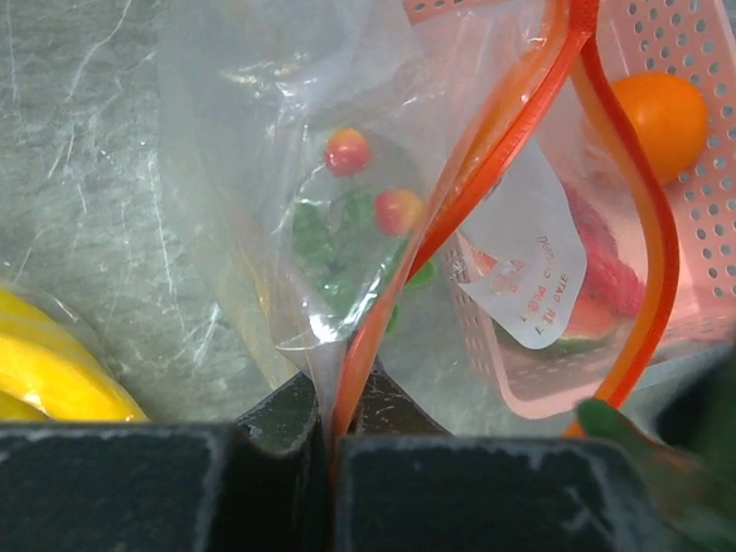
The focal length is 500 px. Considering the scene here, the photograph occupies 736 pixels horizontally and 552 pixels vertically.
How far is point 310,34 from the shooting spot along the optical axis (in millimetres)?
329

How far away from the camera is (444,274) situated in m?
0.355

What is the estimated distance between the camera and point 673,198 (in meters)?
0.374

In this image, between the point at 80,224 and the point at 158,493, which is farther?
the point at 80,224

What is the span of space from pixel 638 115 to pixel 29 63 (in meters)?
0.412

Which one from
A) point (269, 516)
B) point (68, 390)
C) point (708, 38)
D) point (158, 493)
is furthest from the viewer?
point (708, 38)

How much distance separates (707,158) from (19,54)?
479mm

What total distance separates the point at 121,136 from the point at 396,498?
0.371 metres

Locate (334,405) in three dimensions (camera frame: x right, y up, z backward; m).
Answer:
(-0.006, -0.024, -0.090)

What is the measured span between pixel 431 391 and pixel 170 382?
0.178 m

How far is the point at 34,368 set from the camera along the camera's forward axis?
251mm

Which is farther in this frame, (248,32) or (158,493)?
(248,32)

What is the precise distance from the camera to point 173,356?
33.0 centimetres

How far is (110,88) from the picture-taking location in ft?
1.125

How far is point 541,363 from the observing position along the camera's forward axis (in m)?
0.333

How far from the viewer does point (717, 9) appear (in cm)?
30.4

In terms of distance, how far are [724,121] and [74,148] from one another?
1.422ft

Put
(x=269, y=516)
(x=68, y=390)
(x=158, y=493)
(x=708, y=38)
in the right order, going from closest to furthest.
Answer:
(x=158, y=493), (x=269, y=516), (x=68, y=390), (x=708, y=38)

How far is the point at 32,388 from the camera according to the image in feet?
0.816

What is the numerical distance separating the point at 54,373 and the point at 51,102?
7.73 inches

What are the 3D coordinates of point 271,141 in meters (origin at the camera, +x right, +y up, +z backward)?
(-0.063, 0.088, -0.324)

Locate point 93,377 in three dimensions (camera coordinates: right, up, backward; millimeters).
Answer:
(-150, -56, -268)
